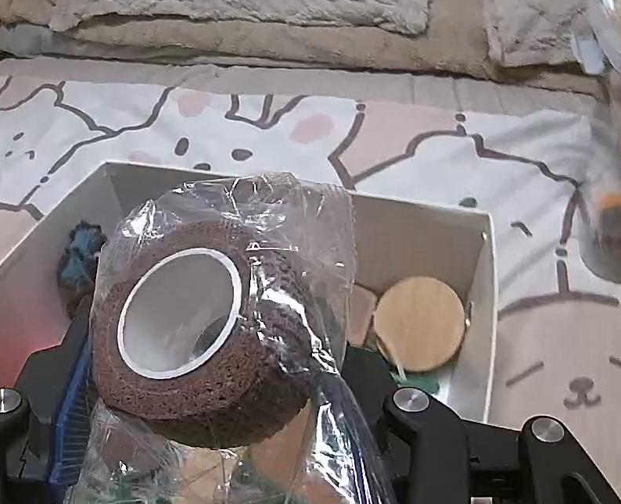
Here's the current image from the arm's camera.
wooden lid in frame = yes
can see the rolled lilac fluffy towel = no
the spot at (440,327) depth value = 33.6 centimetres
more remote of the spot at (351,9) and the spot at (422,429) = the spot at (351,9)
